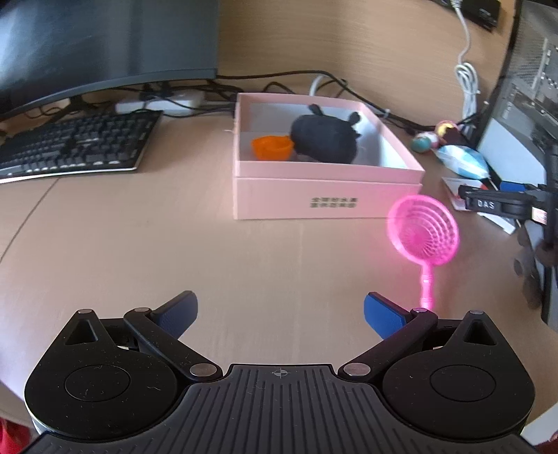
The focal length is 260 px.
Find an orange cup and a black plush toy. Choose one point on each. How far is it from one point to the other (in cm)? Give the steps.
Orange cup: pixel (272, 147), depth ≈ 31.1 cm
Black plush toy: pixel (324, 139), depth ≈ 29.4 cm
Offset in the image plane ≈ 6.2 cm
Depth offset = 31.1 − 29.4 = 1.7 cm
Total distance = √(offset in the image plane² + depth offset²) = √(6.2² + 1.7²) = 6.4 cm
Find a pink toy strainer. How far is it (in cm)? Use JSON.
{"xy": [423, 232], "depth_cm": 26.3}
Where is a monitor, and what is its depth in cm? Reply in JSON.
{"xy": [104, 45], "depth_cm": 27.0}
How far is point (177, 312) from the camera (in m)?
0.11
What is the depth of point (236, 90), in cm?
44.9
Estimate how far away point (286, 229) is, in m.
0.26
